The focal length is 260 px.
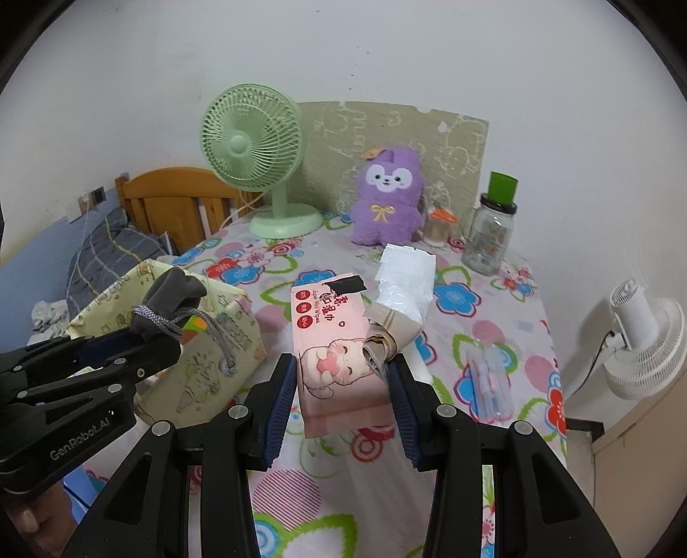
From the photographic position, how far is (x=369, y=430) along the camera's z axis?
230 mm

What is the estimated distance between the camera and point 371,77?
0.422 metres

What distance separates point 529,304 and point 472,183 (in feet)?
0.915

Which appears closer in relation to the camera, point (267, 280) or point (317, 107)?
point (267, 280)

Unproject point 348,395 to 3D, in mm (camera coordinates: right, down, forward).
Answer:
(3, 44, 110)

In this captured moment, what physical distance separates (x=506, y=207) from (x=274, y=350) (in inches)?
16.45

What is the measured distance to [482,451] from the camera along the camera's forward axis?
62mm

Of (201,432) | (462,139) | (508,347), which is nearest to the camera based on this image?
(201,432)

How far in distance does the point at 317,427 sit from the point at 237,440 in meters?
0.050

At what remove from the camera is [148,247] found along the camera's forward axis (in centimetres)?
82.6

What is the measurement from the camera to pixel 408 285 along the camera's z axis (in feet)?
0.458

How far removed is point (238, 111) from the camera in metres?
0.346

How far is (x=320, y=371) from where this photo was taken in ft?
0.385

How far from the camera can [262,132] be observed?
36.4cm

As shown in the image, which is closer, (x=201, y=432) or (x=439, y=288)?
(x=201, y=432)

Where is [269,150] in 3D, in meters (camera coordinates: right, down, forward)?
(-0.122, -0.242, 0.387)

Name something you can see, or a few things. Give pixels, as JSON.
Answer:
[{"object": "white fan", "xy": [644, 339]}, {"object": "clear plastic packet", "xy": [490, 378]}]

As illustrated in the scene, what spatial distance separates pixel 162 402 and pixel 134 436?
0.126m
